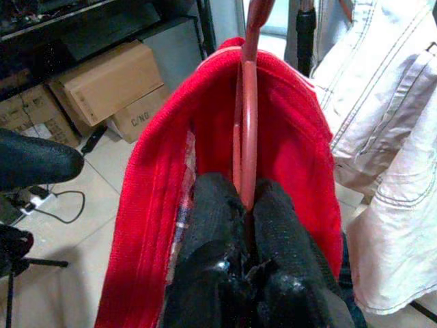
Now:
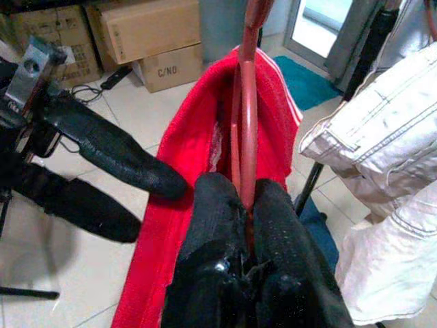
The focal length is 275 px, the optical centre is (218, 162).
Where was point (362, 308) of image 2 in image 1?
[386, 295]
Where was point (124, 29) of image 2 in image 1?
[88, 93]
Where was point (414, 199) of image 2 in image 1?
[388, 173]
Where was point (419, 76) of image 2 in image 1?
[349, 61]
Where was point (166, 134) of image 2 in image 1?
moved
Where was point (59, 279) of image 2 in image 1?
out of view
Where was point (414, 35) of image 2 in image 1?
[340, 25]
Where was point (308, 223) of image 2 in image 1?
hidden
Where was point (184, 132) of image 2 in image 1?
moved
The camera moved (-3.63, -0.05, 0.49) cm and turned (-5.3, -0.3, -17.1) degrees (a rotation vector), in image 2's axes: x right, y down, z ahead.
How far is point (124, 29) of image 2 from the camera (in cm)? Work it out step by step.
In image 1: (88, 93)
Lens distortion: small
Corrected for the turn = (88, 93) rotated by (5.3, 0.3, 17.1) degrees = (116, 29)
Shift in x = 116 - 124 = -8 px, too small to triangulate
Estimated depth ~ 122.4 cm
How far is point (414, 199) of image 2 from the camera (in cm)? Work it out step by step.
In image 1: (388, 173)
Lens distortion: small
Corrected for the turn = (388, 173) rotated by (5.3, 0.3, 17.1) degrees = (382, 197)
Shift in x = 382 - 414 = -32 px
Pixels from centre = 382 - 218 = 164 px
Depth = (focal length * move right - pixels from centre * move ahead) / shift = (275 * (-3.63) - 164 * 0.49) / (-32) = (-998.25 - 80.36) / (-32) = -1078.61 / (-32) = 33.7 cm
